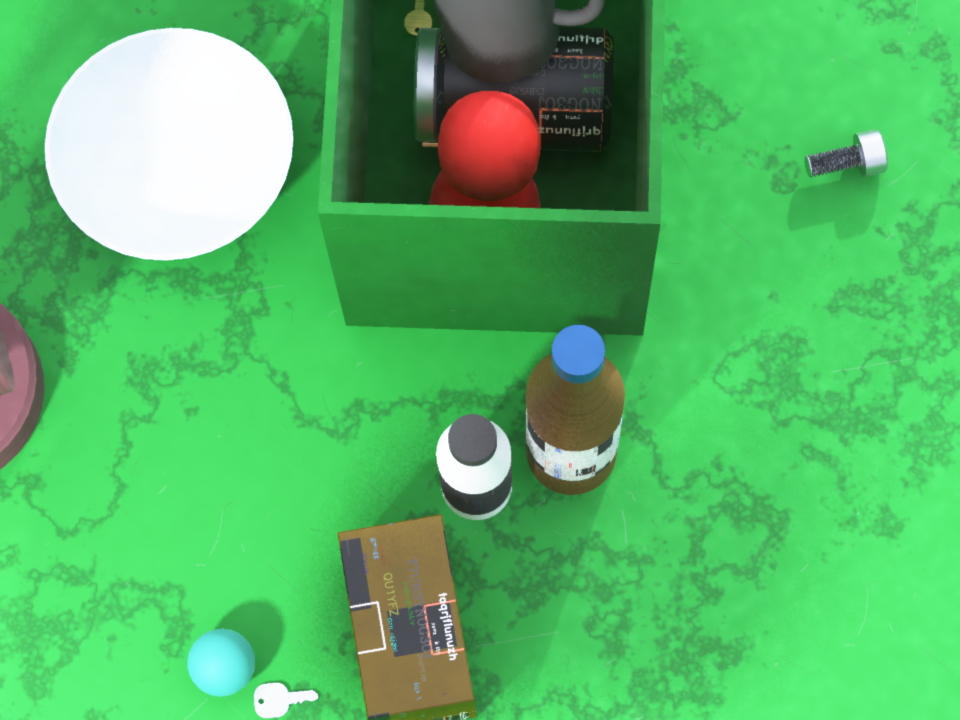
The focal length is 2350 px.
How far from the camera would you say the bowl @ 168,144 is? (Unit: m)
approx. 1.62 meters

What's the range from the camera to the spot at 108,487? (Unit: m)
approx. 1.56 meters

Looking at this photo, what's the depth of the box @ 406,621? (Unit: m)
approx. 1.45 meters

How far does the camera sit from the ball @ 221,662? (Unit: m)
approx. 1.48 meters

